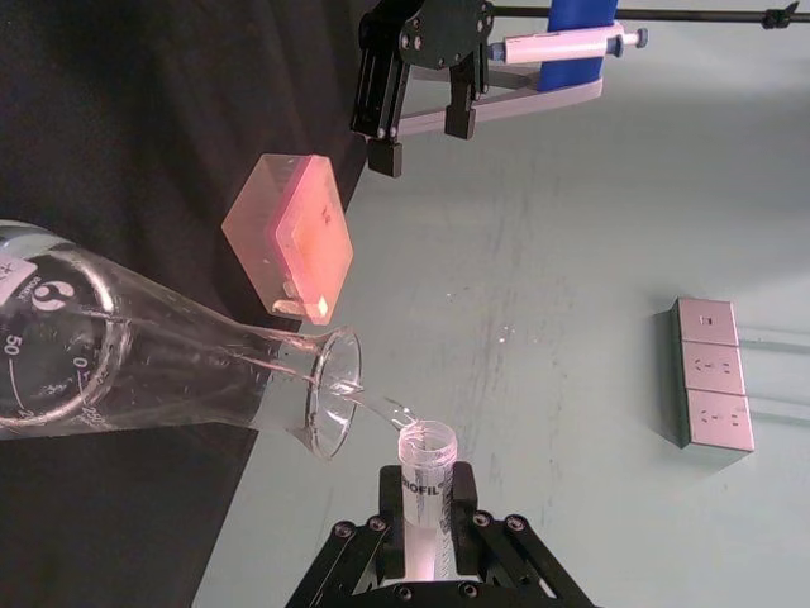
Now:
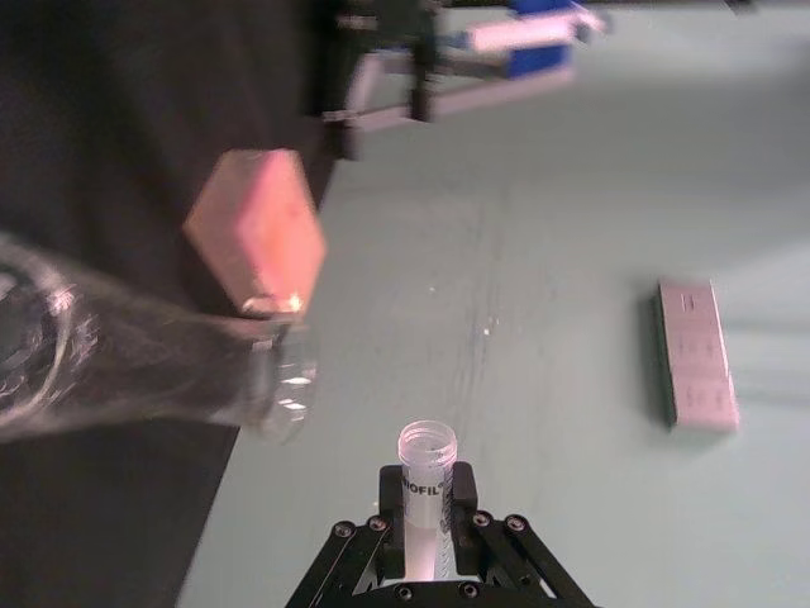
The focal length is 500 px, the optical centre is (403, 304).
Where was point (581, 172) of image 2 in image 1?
[604, 184]
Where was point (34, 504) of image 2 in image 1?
[71, 496]
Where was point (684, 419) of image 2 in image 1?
[697, 439]
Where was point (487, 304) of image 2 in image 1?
[504, 312]
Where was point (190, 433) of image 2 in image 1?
[214, 431]
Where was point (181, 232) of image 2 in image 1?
[215, 235]
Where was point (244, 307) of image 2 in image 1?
[273, 307]
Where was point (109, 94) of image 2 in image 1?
[158, 100]
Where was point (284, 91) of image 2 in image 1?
[318, 96]
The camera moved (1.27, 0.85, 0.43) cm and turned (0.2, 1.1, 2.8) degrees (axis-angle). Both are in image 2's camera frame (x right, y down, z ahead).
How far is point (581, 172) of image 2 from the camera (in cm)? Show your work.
Match in image 1: (604, 184)
Lens distortion: small
With the camera's turn undone = (604, 184) rotated by (-0.2, -1.1, -2.8) degrees = (587, 177)
Disparity in x = 587 - 581 = 6 px, too small to triangulate
Depth by eye: about 103.6 cm
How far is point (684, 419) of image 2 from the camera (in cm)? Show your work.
Match in image 1: (697, 439)
Lens distortion: small
With the camera's turn undone = (697, 439) rotated by (-0.2, -1.1, -2.8) degrees = (691, 425)
Disparity in x = 691 - 684 = 7 px, too small to triangulate
Depth by eye: about 71.9 cm
